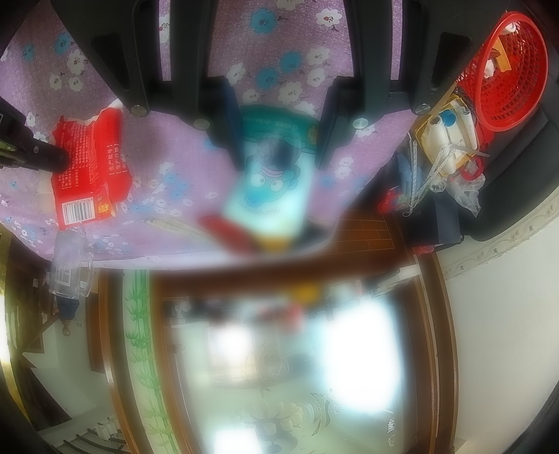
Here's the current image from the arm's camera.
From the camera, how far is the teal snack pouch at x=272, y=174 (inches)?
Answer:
4.4 in
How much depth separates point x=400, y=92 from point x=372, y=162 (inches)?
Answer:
8.9 in
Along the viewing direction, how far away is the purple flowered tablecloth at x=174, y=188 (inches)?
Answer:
11.0 in
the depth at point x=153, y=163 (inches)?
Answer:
8.9 in
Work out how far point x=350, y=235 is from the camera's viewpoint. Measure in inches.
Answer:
36.4 in
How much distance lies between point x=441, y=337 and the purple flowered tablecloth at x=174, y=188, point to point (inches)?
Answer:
60.2 in
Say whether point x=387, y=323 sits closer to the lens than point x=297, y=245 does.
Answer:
No
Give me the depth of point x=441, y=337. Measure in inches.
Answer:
35.8 in
